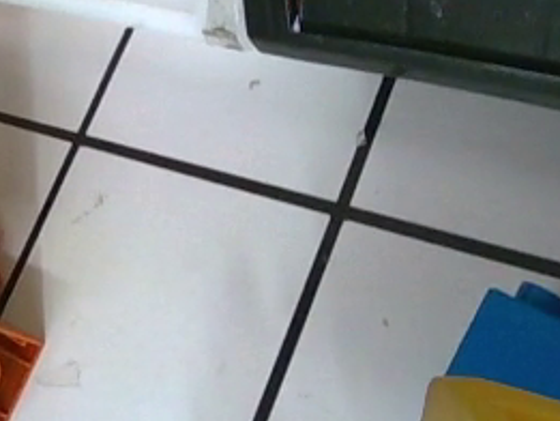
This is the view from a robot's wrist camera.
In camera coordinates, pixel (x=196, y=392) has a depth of 23.1 centimetres.
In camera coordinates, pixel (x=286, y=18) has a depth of 21.3 centimetres.
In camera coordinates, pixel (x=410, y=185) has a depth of 22.6 centimetres.
